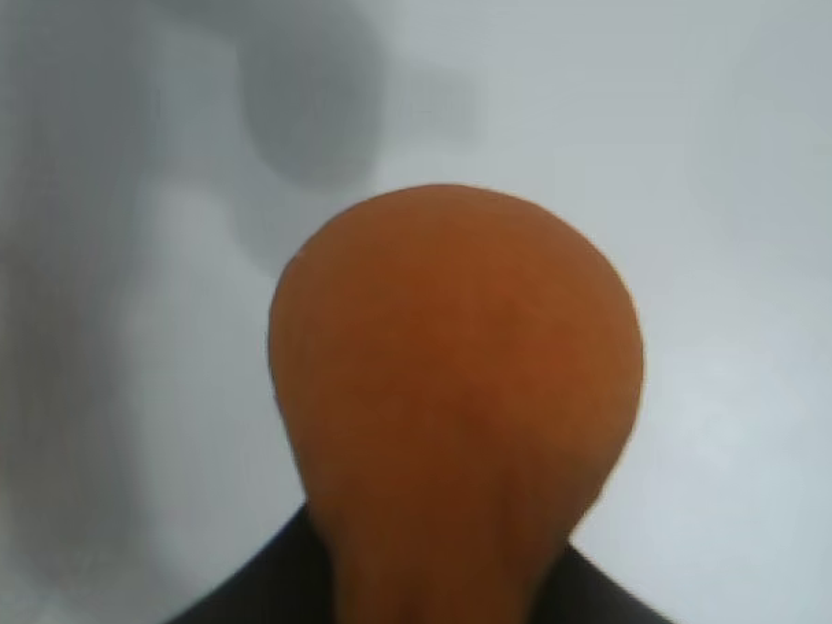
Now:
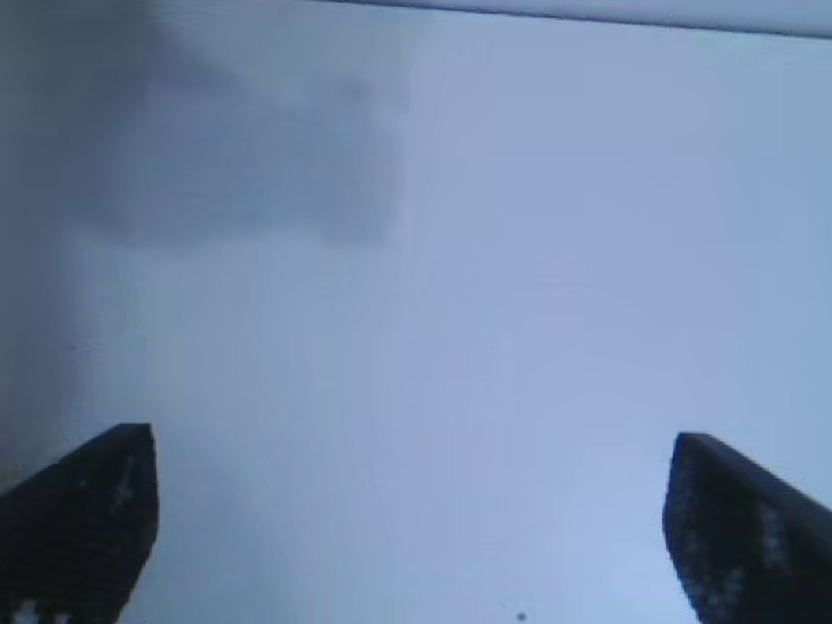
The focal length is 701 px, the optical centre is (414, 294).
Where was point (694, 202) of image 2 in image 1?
out of view
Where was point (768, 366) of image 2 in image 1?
out of view
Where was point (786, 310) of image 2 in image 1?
out of view
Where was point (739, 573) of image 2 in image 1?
on the gripper
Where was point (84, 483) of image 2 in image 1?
on the gripper
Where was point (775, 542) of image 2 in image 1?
on the gripper
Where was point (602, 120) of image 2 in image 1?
out of view
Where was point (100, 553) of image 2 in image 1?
on the gripper
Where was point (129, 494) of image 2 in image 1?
on the gripper
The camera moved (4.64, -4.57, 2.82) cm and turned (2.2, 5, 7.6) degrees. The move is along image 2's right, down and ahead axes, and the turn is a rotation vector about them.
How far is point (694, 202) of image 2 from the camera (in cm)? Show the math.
Match in image 1: out of view, so can't triangulate
Estimated depth ~ 28.3 cm
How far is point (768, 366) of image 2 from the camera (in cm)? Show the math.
Match in image 1: out of view, so can't triangulate
Estimated depth ~ 28.1 cm
